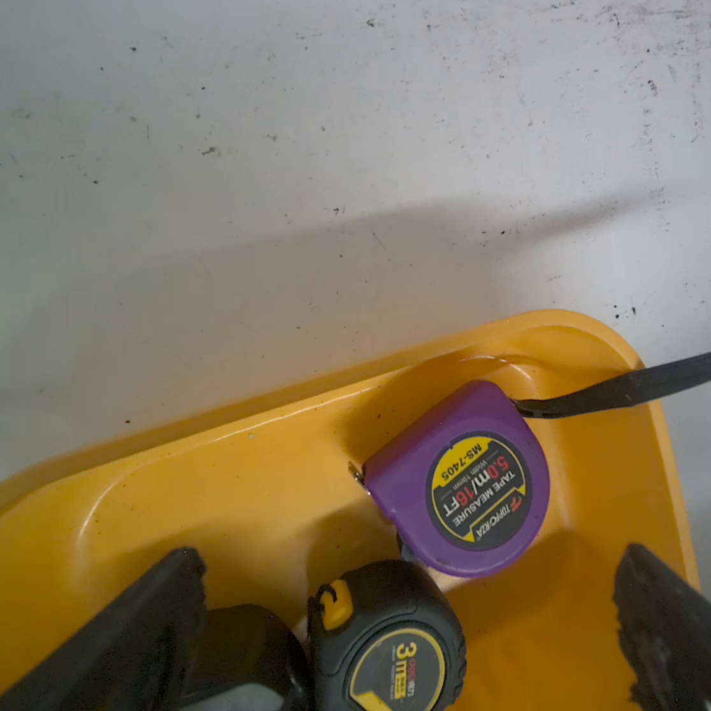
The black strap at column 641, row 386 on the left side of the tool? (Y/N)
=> N
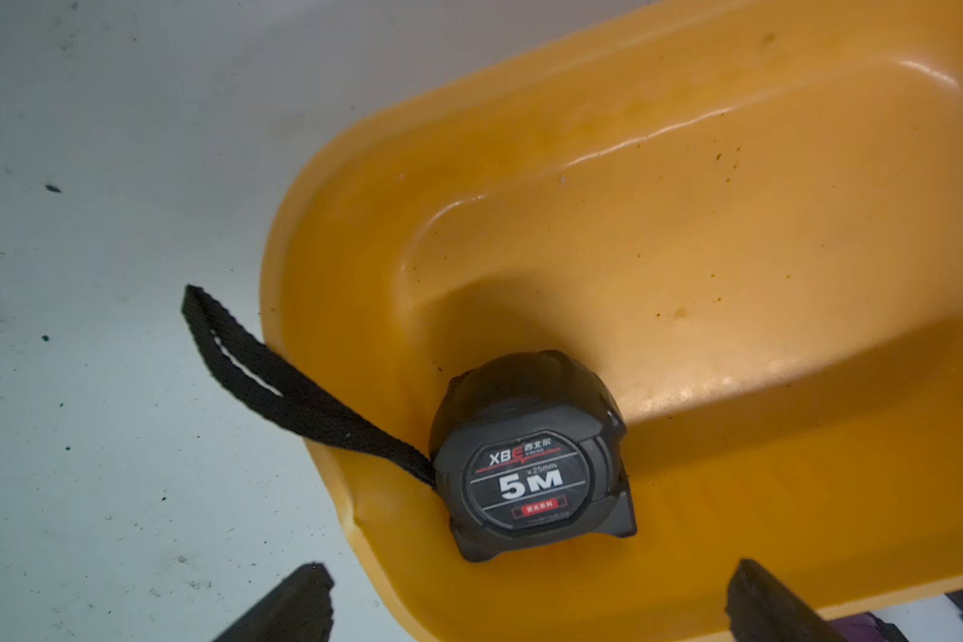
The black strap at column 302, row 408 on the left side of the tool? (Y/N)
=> Y
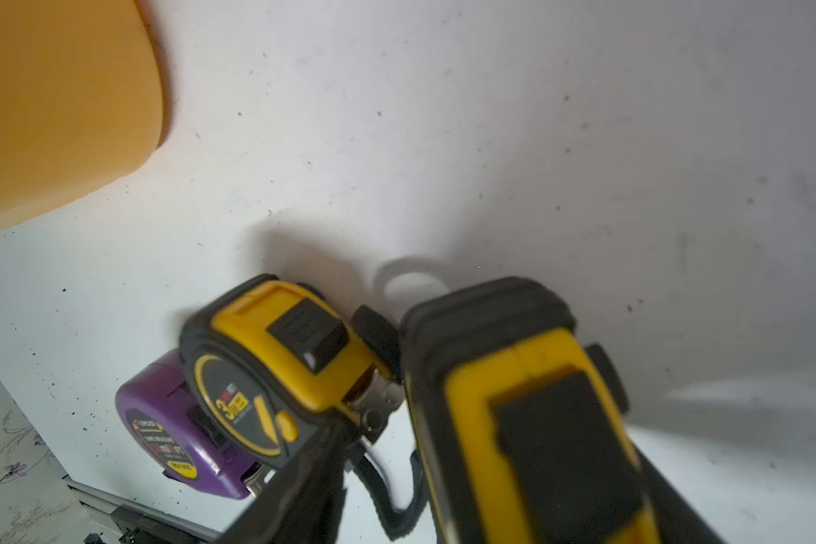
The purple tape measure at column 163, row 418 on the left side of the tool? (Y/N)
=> Y
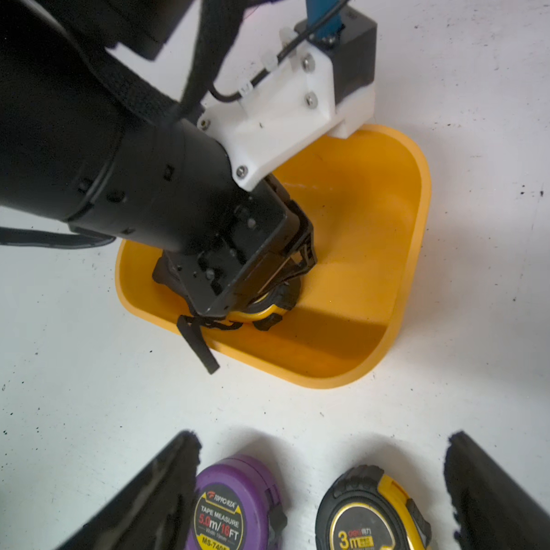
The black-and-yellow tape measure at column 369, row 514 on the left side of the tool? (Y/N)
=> N
